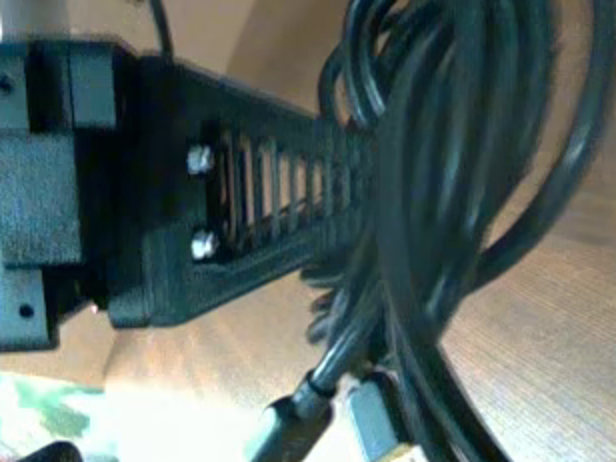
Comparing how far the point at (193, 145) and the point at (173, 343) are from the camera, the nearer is the point at (193, 145).
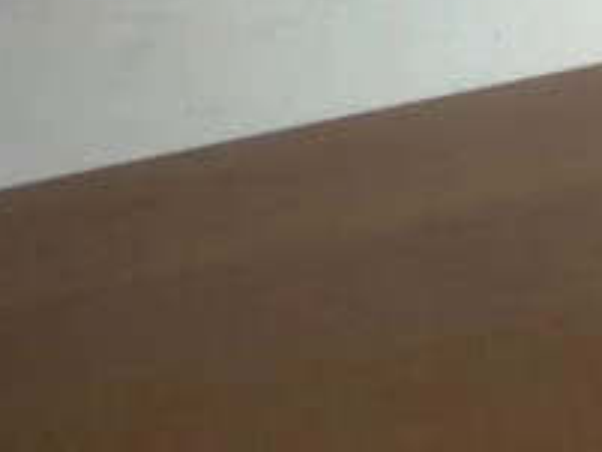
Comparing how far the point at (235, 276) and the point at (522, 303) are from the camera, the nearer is the point at (522, 303).
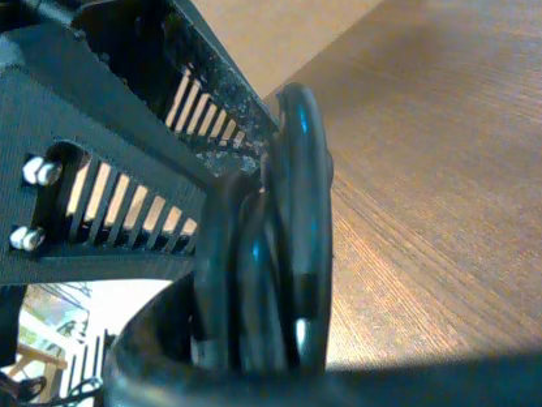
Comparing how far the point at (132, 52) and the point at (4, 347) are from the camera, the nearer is the point at (132, 52).
